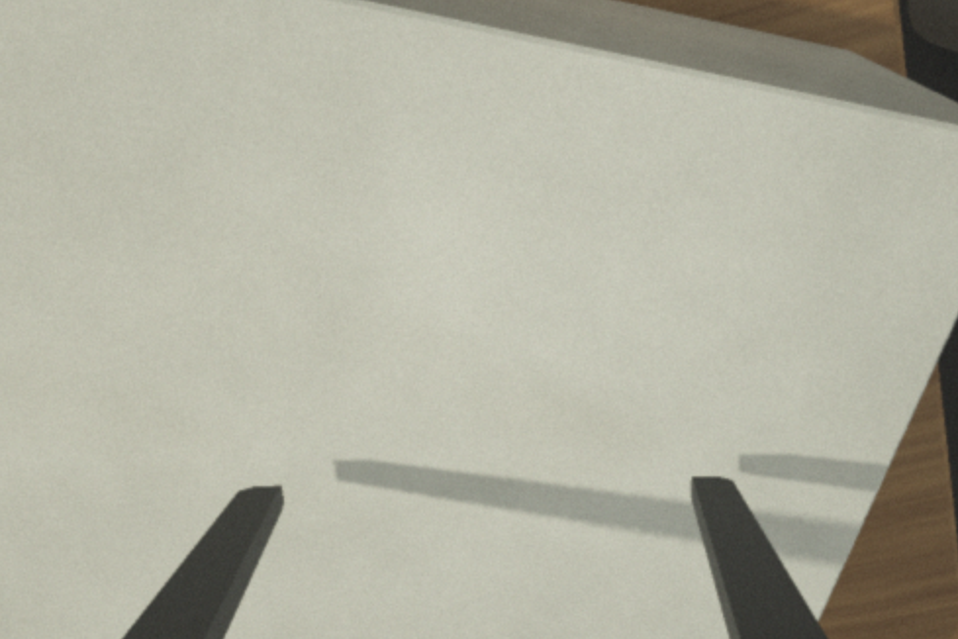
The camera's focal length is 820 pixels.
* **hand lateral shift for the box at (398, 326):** 1.4 cm left
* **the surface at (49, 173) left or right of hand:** Left
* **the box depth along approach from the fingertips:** 0.8 cm
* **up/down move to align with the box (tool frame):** 2.5 cm up
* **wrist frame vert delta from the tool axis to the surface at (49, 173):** 5.0 cm up
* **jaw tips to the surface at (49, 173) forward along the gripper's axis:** 0.8 cm
